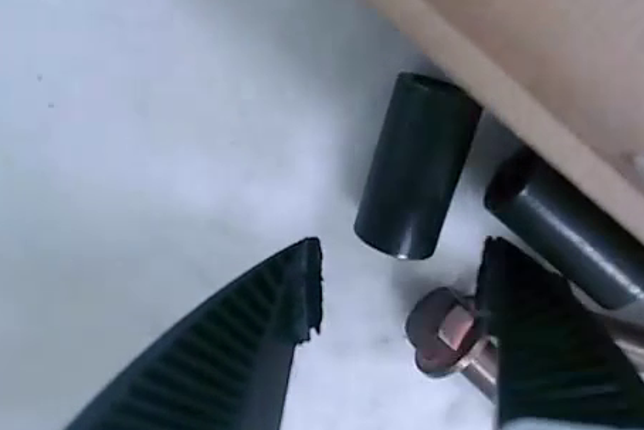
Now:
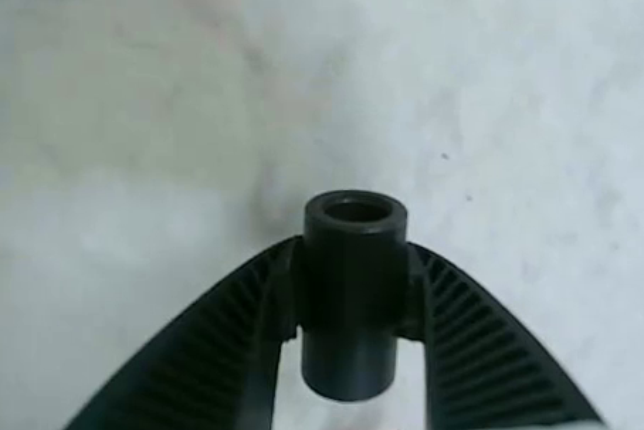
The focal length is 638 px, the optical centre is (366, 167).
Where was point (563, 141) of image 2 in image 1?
out of view
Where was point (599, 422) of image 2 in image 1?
on the gripper
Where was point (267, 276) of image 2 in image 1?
on the gripper
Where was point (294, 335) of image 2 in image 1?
on the gripper
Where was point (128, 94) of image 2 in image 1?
out of view
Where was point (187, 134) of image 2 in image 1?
out of view
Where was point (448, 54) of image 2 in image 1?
out of view
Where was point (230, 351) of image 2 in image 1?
on the gripper
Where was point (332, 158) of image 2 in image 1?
out of view
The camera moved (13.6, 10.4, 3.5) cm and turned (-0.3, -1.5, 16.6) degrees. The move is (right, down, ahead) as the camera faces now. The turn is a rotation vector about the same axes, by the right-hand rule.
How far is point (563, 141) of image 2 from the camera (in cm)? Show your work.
Same point in image 1: out of view, so can't triangulate
Depth by eye ≈ 13.9 cm
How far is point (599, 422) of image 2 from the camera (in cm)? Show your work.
Same point in image 1: it moves with the camera, so can't triangulate
Depth by eye ≈ 8.0 cm
